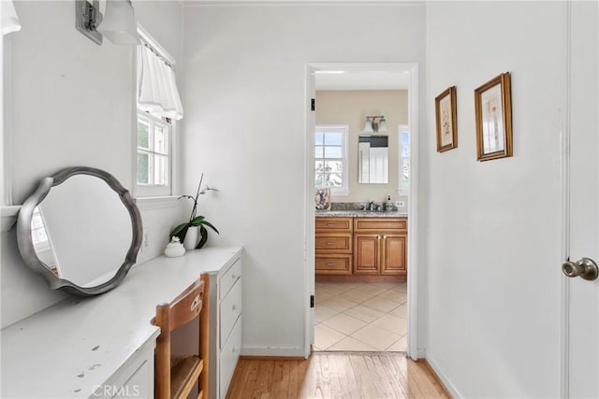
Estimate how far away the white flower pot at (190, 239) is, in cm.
199.8
